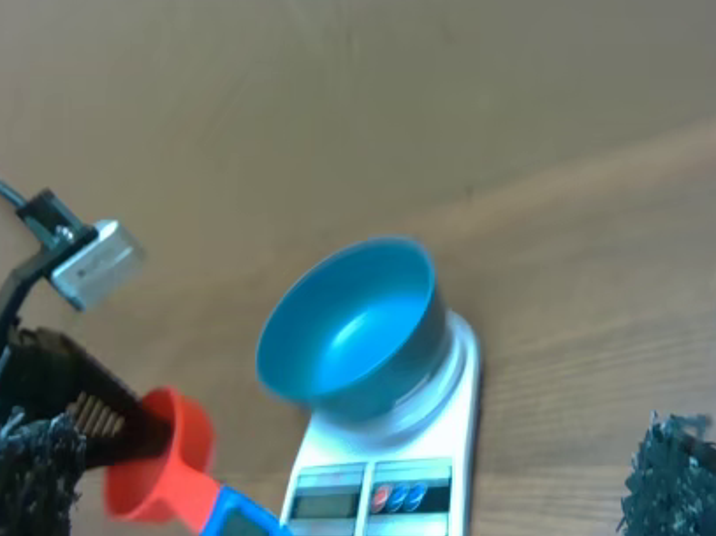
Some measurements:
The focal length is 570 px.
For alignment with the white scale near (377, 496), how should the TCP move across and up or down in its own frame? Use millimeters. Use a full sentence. To center the white scale near (377, 496) on the tool axis, the gripper moves 9 millimeters right and 269 millimeters down.
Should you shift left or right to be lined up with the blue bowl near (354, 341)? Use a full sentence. To line up with the blue bowl near (354, 341), the gripper must shift left.
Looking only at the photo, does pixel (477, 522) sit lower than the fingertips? Yes.
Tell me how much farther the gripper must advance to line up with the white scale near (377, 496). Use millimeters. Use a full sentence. The white scale near (377, 496) lies ahead of the gripper tips, along the gripper axis, by 231 millimeters.
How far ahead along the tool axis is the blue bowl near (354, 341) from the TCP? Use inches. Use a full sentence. The forward distance from the fingertips along the gripper's pointing direction to the blue bowl near (354, 341) is 14.5 inches.
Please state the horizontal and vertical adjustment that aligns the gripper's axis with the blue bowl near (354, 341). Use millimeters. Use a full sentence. To line the gripper up with the blue bowl near (354, 341) in its own frame, it should move 10 millimeters left and 227 millimeters down.
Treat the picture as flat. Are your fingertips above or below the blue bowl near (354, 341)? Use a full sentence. In the picture, the fingertips are below the blue bowl near (354, 341).
